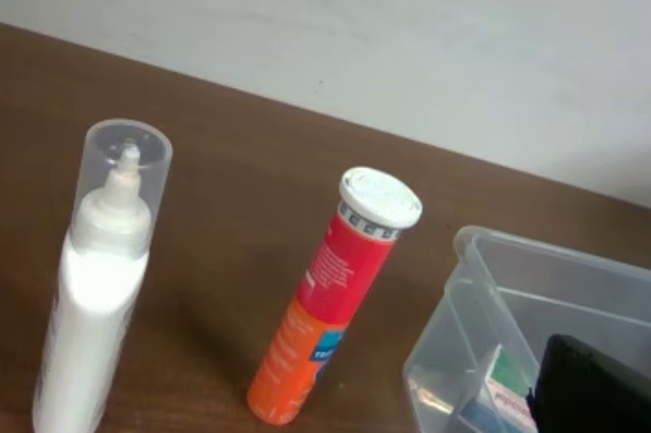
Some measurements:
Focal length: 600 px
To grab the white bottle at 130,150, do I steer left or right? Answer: left
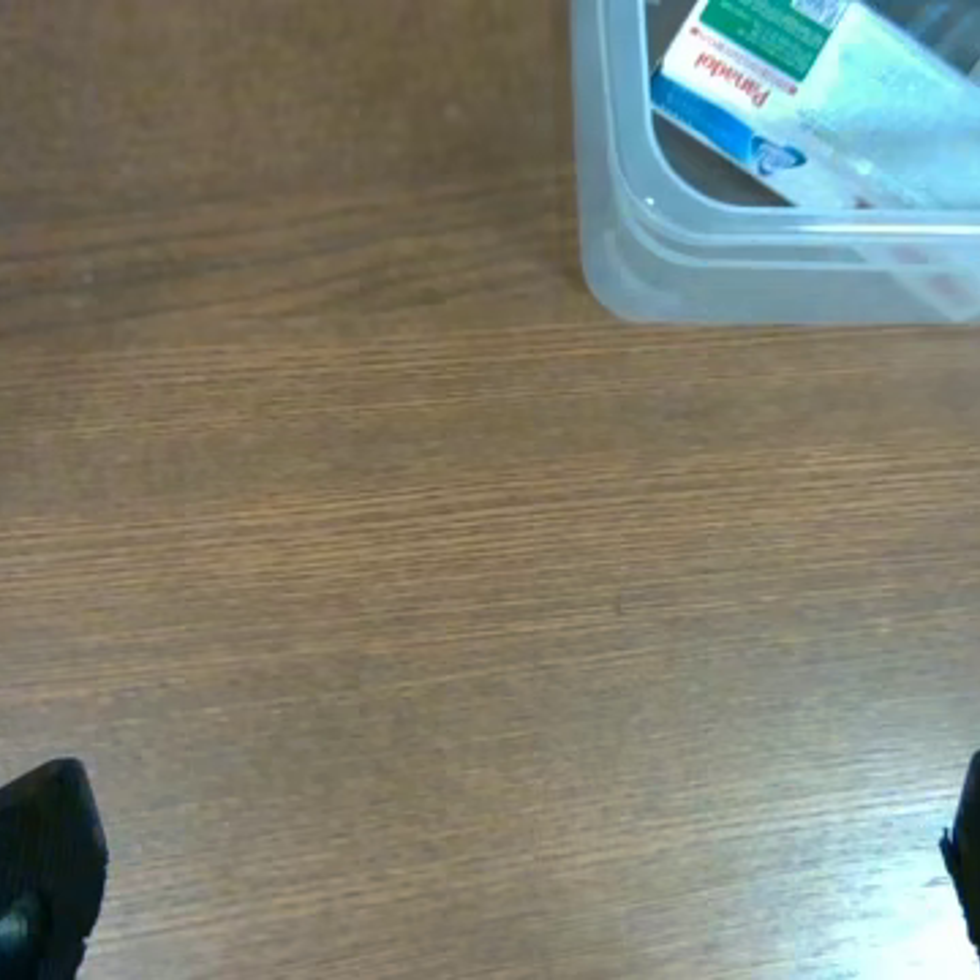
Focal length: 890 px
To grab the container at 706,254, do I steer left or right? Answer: right
